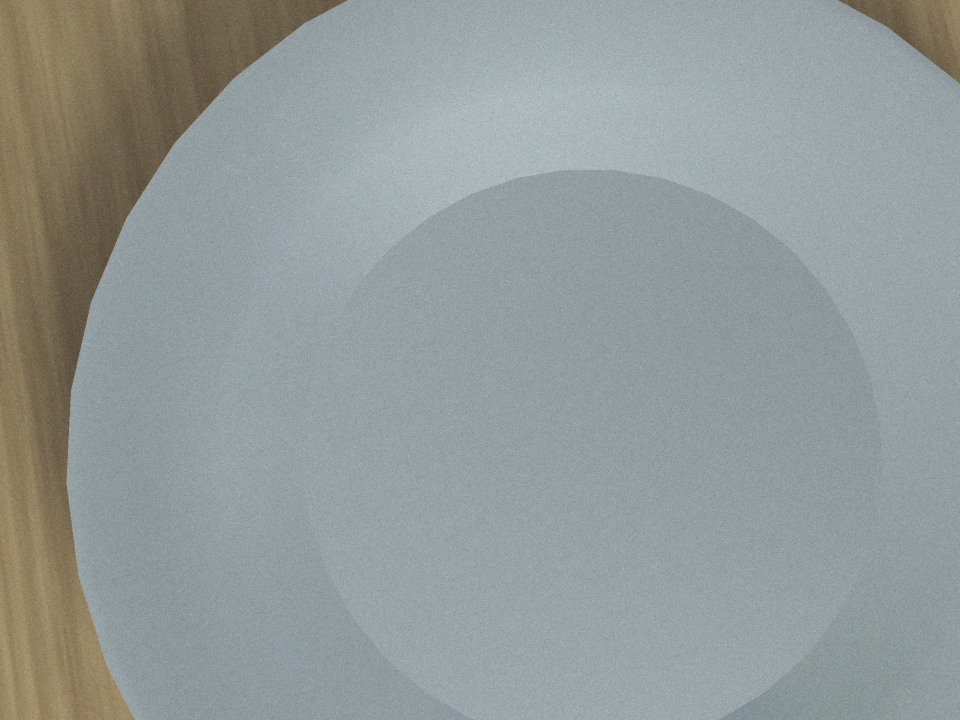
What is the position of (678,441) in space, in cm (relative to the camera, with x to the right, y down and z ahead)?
(4.6, 1.9, 36.9)

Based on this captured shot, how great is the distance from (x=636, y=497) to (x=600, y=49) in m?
0.106

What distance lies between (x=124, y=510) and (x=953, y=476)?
0.615 feet

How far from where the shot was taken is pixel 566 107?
37.7cm

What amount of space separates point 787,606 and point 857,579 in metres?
0.017

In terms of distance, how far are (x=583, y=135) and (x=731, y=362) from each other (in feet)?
0.211

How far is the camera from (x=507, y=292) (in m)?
0.374

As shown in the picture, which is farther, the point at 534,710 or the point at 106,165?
the point at 106,165

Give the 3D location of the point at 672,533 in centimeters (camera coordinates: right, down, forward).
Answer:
(4.4, 4.0, 36.5)

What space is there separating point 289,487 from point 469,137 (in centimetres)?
9.3

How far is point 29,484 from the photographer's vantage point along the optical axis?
0.371m

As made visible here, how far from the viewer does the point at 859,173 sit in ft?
1.217

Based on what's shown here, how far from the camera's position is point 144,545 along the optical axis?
0.351 metres

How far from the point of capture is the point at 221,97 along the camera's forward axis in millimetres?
363

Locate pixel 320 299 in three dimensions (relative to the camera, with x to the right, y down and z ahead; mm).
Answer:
(-37, -14, 372)

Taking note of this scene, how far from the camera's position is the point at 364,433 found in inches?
14.52

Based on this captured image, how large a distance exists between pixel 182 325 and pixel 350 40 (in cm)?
7.6

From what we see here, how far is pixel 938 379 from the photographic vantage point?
0.366 metres

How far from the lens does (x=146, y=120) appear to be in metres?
0.386
